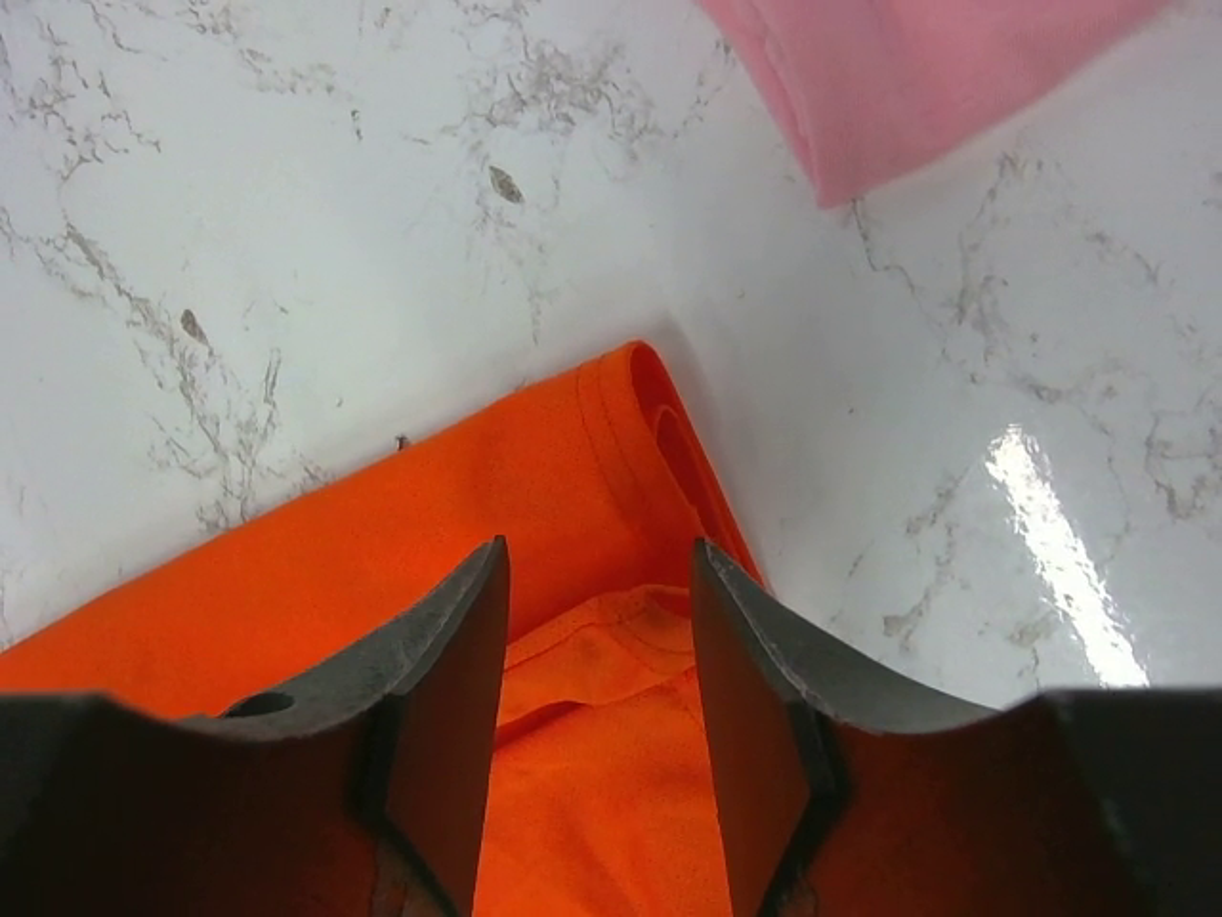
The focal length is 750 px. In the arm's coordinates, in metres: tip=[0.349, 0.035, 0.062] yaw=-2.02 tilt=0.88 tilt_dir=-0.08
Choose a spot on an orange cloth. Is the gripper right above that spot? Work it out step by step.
Orange cloth: at (587, 469)
Spot straight below the gripper: (651, 539)
Offset right in the image ~ -0.015 m
Offset up in the image ~ 0.016 m
Image right, in the arm's axes = (cos(yaw), sin(yaw)) = (cos(-2.02), sin(-2.02)) = (-0.434, -0.901)
Image up, in the arm's axes = (-sin(yaw), cos(yaw)) = (0.901, -0.434)
Move = offset right * image right + offset up * image up = -0.015 * (-0.434, -0.901) + 0.016 * (0.901, -0.434) = (0.021, 0.007) m
Goal = tip + move = (0.349, 0.035) + (0.021, 0.007) = (0.370, 0.042) m
Distance to move = sqrt(0.021**2 + 0.007**2) = 0.022 m
Lined up (within 0.02 m)? 0.022 >= 0.02, so no
